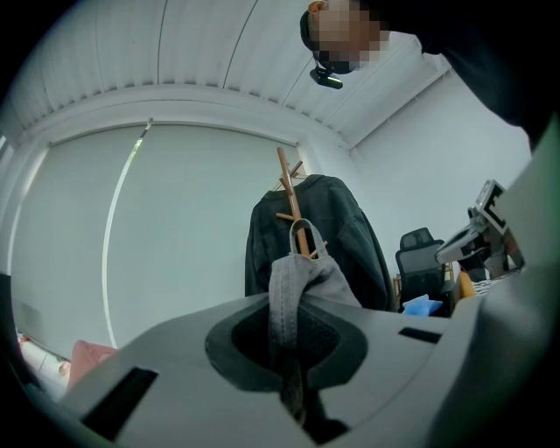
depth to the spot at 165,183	815 mm
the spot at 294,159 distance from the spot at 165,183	1435 mm
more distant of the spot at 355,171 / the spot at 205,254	the spot at 355,171
